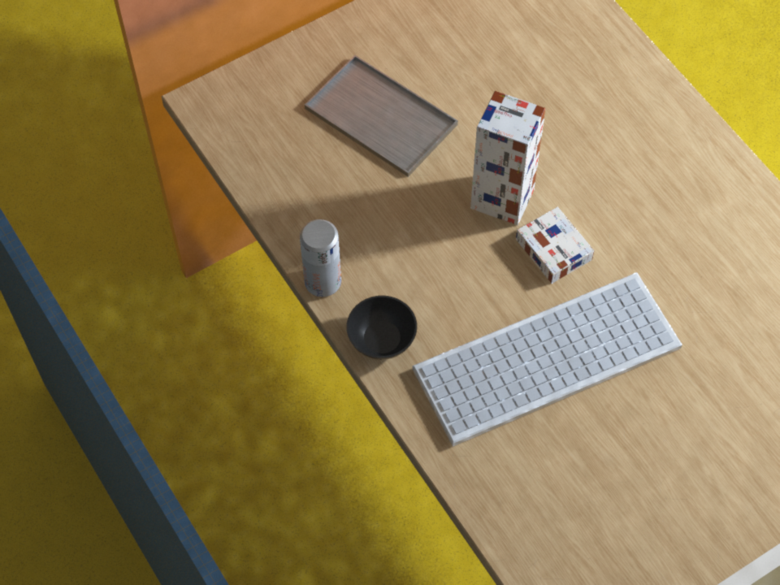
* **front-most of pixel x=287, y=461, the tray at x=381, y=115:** the tray at x=381, y=115
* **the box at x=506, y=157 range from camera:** 2.12 m
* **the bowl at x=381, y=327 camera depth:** 2.17 m
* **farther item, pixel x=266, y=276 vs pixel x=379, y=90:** pixel x=266, y=276
